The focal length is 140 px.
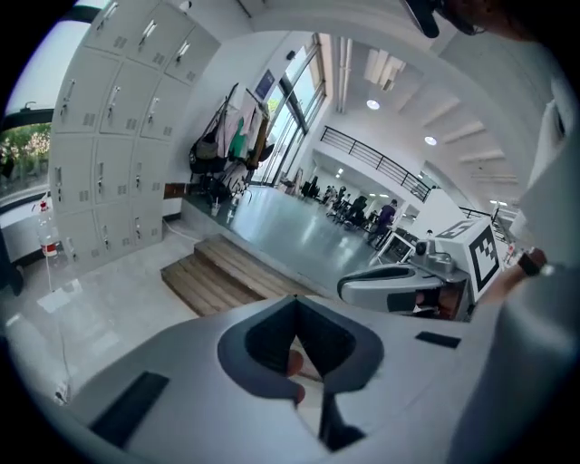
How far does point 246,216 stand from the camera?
6.163ft

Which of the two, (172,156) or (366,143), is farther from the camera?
(366,143)

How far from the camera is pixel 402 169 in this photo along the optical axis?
5.534m

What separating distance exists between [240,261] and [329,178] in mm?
6841

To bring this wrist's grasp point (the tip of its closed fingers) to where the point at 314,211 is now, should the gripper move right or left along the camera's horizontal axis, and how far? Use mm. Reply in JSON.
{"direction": "right", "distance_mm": 717}

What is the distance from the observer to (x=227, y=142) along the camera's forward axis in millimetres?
1441

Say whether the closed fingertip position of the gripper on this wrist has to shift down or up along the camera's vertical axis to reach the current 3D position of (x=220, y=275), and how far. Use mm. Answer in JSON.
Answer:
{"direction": "down", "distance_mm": 344}

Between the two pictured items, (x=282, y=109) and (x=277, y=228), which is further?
(x=282, y=109)

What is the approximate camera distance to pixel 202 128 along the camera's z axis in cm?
128.2

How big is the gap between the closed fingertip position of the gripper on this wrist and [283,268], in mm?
1244

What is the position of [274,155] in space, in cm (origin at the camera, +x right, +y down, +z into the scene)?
(-59.1, -242.5, 411.9)

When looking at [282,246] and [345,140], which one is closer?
[282,246]

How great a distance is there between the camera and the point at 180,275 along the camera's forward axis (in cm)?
86.3

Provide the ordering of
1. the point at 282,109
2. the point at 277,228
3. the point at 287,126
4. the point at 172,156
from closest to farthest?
the point at 172,156 < the point at 277,228 < the point at 282,109 < the point at 287,126

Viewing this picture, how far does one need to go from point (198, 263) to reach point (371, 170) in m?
7.747

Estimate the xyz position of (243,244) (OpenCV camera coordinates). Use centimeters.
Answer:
(-50.7, 15.2, 136.4)

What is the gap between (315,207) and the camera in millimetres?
5574

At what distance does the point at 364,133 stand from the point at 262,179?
584.9 cm

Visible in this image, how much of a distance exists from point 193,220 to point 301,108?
14.969 ft

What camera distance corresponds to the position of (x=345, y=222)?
4.735m

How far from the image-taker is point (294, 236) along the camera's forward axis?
2016 mm

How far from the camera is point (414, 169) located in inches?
210.52

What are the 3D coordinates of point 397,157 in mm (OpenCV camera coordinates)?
(5371, -3709, 5486)

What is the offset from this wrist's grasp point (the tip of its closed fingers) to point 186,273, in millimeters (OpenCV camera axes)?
(-860, 298, 800)

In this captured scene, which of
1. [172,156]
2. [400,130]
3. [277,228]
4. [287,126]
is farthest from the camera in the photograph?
[400,130]

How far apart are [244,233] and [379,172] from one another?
24.149 feet

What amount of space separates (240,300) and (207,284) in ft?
0.971
